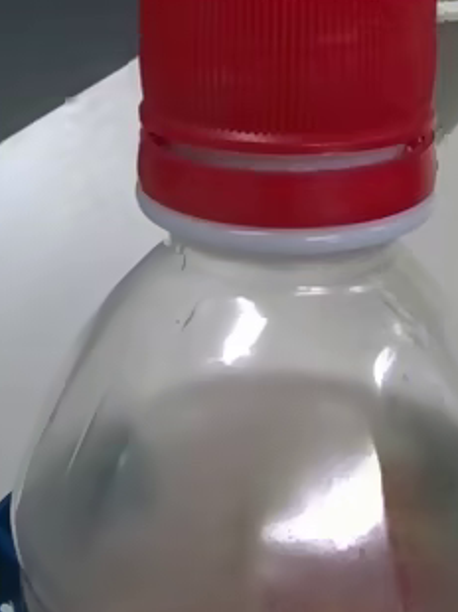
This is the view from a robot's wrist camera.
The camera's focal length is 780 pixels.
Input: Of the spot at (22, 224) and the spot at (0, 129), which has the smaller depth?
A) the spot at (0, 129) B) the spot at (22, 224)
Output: B
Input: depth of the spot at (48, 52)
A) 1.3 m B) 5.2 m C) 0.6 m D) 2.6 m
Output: A
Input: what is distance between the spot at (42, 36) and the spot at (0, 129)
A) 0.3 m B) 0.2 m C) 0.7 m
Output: B
